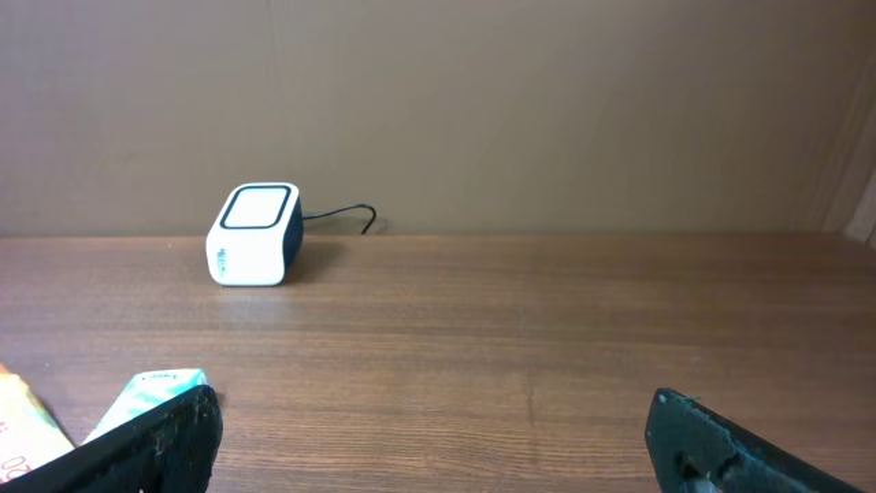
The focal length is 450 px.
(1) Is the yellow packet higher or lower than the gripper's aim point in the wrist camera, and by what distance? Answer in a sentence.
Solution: In end-effector coordinates, the vertical delta from the gripper's pointing axis to the yellow packet is 171 mm down.
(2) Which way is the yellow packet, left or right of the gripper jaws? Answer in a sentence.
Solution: From the hand's current position, the yellow packet is to the left.
